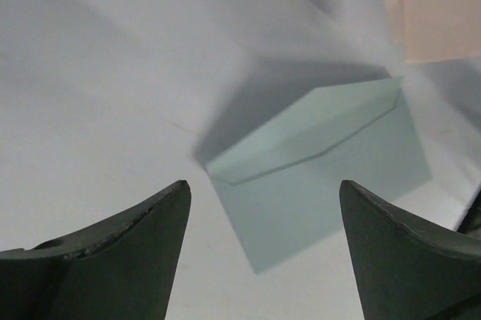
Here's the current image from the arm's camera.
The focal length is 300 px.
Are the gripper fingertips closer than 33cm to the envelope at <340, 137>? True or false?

true

